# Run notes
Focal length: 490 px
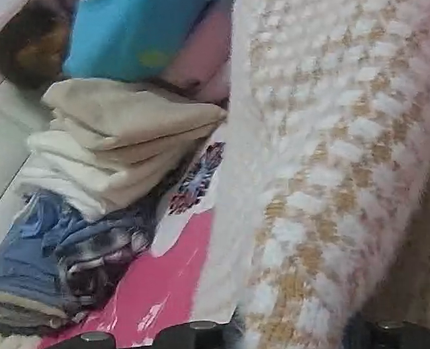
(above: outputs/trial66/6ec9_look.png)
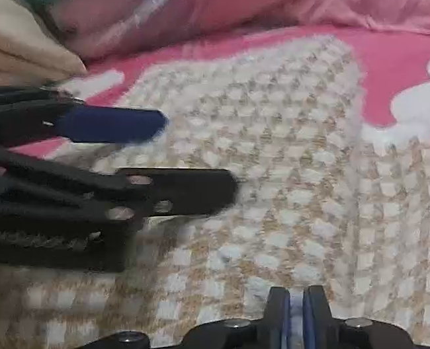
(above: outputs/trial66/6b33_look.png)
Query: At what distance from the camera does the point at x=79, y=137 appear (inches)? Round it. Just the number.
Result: 10
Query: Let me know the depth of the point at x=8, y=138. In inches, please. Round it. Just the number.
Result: 9
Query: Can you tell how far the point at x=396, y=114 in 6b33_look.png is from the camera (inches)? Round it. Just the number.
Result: 16
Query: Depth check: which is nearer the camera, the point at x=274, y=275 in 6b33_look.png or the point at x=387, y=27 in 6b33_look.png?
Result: point at x=274, y=275 in 6b33_look.png
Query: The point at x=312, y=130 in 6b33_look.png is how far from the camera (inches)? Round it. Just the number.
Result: 8
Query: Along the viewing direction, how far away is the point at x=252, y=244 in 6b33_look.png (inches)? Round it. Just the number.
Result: 6
